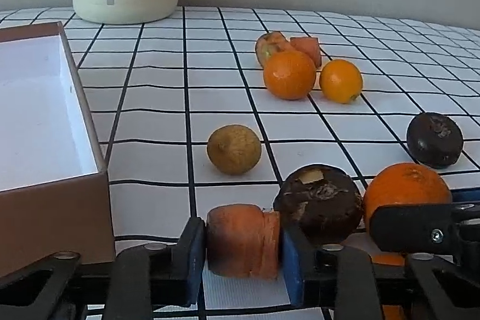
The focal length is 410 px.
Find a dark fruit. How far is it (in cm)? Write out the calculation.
Pixel: (319, 202)
Edges: (284, 179), (357, 226)
Size in pixels = √((357 - 284)² + (226 - 179)²) = 87 px
True size ≈ 3.9 cm
Distance from the camera = focal length × true size / size in pixels = 410 × 3.9 / 87 = 18.4 cm
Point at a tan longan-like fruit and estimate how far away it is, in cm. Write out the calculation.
Pixel: (234, 149)
Edges: (213, 165), (255, 132)
Size in pixels = √((255 - 213)² + (165 - 132)²) = 53 px
True size ≈ 2.8 cm
Distance from the camera = focal length × true size / size in pixels = 410 × 2.8 / 53 = 21.7 cm
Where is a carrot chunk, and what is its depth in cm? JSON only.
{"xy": [242, 239], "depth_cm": 13.5}
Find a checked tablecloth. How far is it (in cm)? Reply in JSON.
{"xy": [463, 82], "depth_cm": 39.4}
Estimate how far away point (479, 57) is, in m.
0.488
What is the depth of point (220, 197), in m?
0.206
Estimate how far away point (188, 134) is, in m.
0.257
